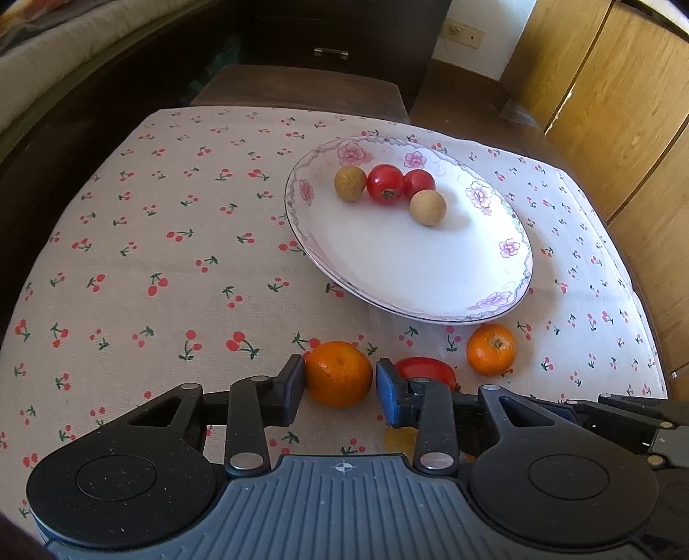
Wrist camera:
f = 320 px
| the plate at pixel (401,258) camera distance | 22 centimeters |
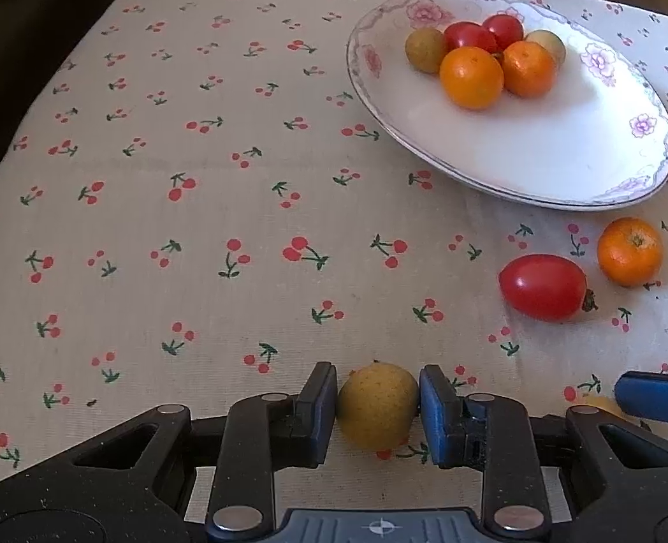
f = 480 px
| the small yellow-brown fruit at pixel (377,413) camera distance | 14 centimeters |
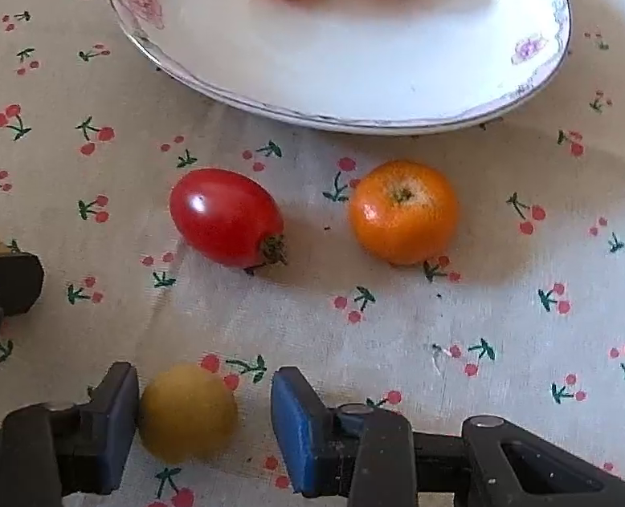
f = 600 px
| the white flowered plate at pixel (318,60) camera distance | 23 centimeters |
